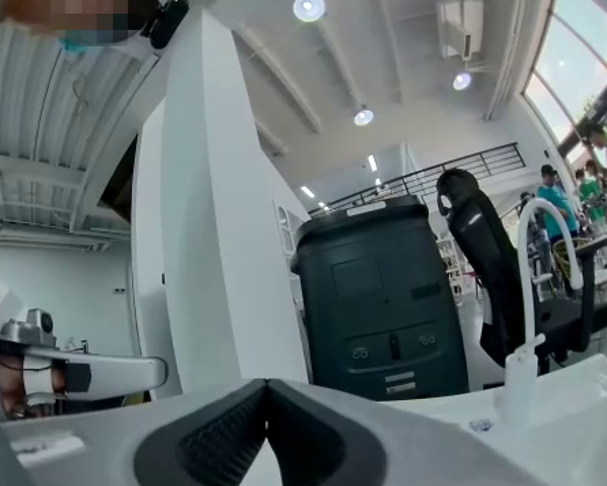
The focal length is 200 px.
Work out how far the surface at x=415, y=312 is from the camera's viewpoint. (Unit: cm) Roughly 61.4 cm from the viewpoint.
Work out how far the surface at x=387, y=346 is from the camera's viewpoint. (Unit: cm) Roughly 59.8 cm from the viewpoint.
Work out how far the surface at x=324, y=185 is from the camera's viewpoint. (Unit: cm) Roughly 619.6 cm from the viewpoint.
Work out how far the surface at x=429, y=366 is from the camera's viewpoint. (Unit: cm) Roughly 55.8 cm from the viewpoint.
